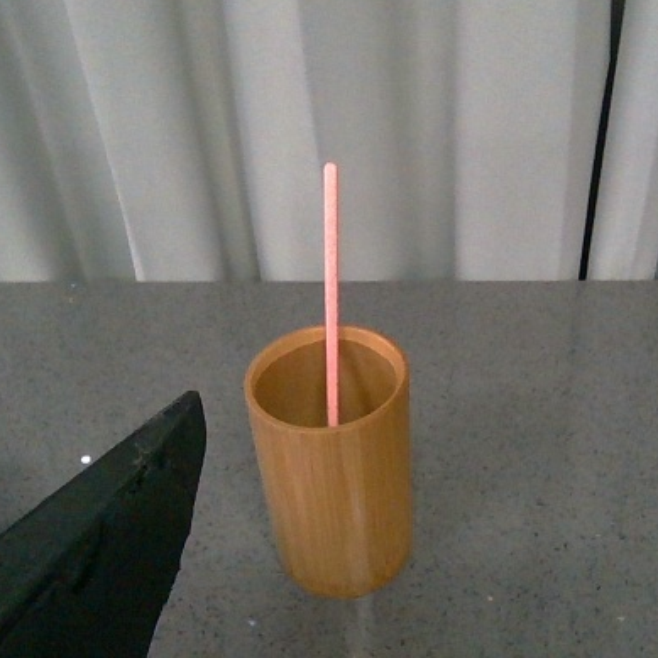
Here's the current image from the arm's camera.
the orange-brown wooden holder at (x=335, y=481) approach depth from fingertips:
0.145 metres
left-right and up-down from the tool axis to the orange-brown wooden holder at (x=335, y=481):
left by 0.045 metres and down by 0.178 metres
